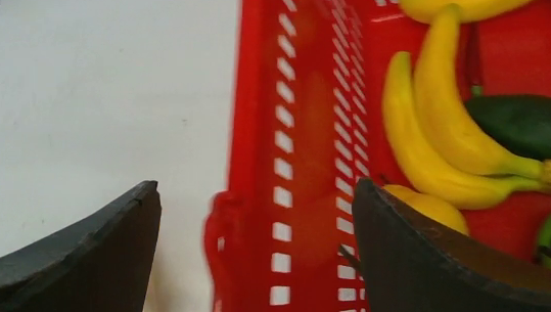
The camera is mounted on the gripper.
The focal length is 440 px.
depth of the spot at pixel (351, 229)
(in mm) Return JSON.
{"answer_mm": 340}

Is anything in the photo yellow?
Yes, there are yellow things in view.

Camera-to-spot at pixel (397, 219) range, in mm? Return JSON.
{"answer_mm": 105}

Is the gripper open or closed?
The gripper is open, with a wide gap between its fingers.

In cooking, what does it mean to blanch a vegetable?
It means to boil it briefly and then cool it quickly, usually in ice water.

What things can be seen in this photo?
There is a red slotted basket holding bananas, a rounded yellow item and dark green items, along with a pale surface and two dark gripper fingers.

